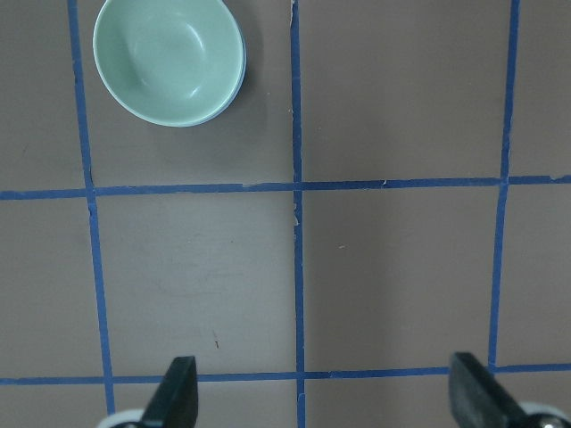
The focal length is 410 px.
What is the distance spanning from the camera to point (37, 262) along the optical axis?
49.5cm

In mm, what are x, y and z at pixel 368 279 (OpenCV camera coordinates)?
(98, 78, 503)

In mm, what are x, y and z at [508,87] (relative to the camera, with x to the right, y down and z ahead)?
(251, -145, 469)

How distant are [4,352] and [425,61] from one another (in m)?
0.61

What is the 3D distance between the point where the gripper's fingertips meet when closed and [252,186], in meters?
0.34

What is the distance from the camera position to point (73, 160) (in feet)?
1.57

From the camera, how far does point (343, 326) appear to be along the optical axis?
0.51 meters

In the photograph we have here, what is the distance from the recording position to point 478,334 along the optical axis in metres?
0.52

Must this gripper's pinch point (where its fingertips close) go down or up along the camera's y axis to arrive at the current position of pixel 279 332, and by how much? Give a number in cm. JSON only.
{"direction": "down", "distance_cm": 8.7}

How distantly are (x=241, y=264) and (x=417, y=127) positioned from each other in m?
0.26

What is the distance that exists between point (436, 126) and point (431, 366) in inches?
11.72

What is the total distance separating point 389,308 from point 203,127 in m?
0.31

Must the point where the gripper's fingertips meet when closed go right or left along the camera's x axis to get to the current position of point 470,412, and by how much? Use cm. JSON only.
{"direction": "right", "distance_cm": 4.4}

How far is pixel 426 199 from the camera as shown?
48.8 centimetres

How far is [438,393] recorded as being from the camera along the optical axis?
0.53 m

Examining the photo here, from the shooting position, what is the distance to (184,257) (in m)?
0.50

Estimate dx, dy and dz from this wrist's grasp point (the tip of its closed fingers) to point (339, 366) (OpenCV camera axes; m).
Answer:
(0.052, 0.132, 0.360)

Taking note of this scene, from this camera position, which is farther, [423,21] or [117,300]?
[117,300]

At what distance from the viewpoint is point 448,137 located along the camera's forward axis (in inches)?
18.78

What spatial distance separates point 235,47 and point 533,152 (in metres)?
0.36

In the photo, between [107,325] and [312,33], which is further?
[107,325]

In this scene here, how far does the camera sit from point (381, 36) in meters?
0.46

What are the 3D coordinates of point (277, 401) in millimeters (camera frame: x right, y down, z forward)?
(-13, 237, 527)

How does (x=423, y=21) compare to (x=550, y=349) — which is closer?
(x=423, y=21)

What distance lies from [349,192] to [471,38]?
21.7 cm
